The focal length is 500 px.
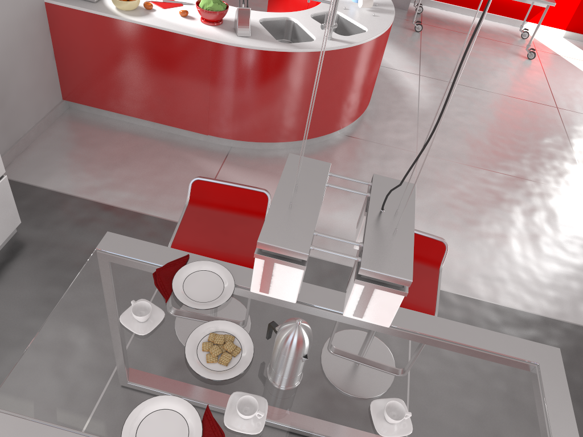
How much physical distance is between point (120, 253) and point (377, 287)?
115cm

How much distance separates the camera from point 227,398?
149 cm

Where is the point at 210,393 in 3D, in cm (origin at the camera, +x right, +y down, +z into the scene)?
(-24, 52, 149)

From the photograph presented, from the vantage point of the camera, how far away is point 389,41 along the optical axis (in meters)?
6.00

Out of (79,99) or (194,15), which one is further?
(79,99)

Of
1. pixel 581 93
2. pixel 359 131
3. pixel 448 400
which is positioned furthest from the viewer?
pixel 581 93

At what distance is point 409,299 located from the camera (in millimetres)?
2203

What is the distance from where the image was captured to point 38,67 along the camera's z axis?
3.60 metres

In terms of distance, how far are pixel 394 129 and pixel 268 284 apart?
382 cm

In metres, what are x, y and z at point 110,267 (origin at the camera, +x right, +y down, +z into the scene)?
(-0.63, 0.17, 1.77)

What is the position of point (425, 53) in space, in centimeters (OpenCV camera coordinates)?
(157, -193, 590)

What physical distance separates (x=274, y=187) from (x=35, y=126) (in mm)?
1815

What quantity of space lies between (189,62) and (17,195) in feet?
4.78

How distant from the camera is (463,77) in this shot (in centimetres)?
558

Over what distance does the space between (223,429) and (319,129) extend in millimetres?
3011

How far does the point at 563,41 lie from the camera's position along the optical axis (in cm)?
686

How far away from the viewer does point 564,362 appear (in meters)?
3.00

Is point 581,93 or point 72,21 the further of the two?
point 581,93

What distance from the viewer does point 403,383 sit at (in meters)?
1.61

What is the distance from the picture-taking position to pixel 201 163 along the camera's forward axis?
383 cm

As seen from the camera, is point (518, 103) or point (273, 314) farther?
point (518, 103)

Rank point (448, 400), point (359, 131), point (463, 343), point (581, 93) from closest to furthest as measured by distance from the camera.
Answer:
1. point (448, 400)
2. point (463, 343)
3. point (359, 131)
4. point (581, 93)

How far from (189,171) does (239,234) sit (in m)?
1.56
